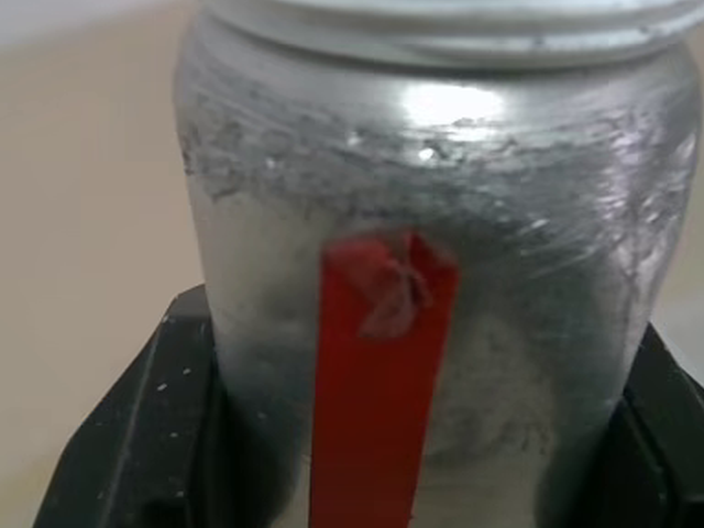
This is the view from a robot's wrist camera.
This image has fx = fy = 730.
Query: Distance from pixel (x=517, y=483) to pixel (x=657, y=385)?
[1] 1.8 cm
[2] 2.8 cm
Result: 1
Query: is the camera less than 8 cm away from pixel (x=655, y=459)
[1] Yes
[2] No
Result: 1
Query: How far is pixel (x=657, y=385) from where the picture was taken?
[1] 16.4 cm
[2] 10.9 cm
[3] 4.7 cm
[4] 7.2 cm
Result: 4
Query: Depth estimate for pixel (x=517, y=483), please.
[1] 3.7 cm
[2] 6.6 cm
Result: 2
